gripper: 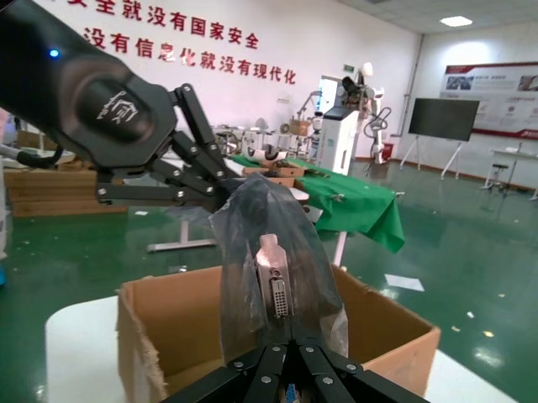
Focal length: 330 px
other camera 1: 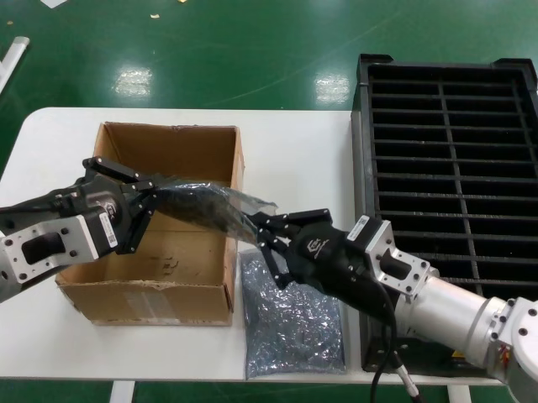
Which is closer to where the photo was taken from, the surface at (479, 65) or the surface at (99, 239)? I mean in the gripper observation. the surface at (99, 239)
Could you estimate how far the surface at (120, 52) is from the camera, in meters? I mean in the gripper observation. 5.67 meters
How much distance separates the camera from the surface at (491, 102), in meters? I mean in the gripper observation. 6.27 meters
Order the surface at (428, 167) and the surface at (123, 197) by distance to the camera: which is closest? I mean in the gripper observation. the surface at (123, 197)
